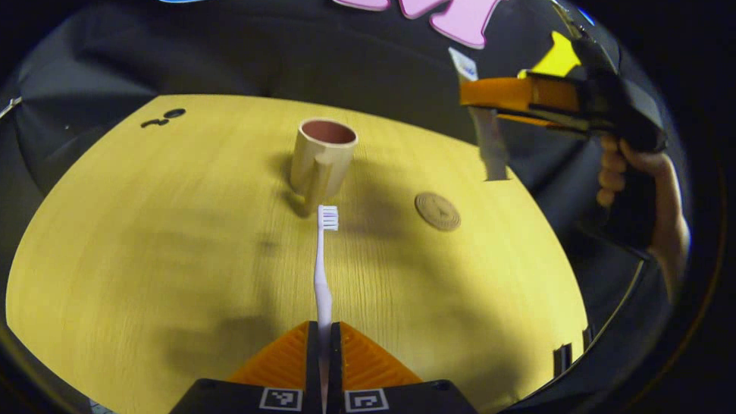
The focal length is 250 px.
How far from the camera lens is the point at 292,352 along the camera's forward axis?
93 mm

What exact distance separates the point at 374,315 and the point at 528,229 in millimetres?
435

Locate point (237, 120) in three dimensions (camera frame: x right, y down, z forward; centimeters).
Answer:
(-24.7, -19.8, 40.0)

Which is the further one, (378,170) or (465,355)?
(378,170)

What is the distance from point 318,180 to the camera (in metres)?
0.246

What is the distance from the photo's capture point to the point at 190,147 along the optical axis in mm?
308

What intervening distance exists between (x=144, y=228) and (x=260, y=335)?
0.195 m

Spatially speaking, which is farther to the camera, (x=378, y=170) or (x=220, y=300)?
(x=378, y=170)

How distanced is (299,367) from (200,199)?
266mm

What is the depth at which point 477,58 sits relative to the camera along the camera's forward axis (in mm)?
421

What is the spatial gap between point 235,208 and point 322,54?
0.401 m

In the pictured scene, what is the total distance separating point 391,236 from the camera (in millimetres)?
318

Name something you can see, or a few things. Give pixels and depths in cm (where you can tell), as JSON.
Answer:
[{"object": "beige cup", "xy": [323, 158], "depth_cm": 23.6}, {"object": "toothpaste tube", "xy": [488, 143]}, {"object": "round brown coaster", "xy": [437, 211], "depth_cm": 39.0}, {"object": "white toothbrush", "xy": [324, 304], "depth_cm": 13.3}, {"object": "wooden desktop", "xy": [146, 245], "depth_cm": 18.0}]

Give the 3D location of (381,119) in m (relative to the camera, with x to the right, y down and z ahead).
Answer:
(0.042, -0.260, 0.602)

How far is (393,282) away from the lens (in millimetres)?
267

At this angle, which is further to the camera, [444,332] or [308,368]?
[444,332]

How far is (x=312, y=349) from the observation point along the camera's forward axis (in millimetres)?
97

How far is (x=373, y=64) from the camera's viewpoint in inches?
17.55
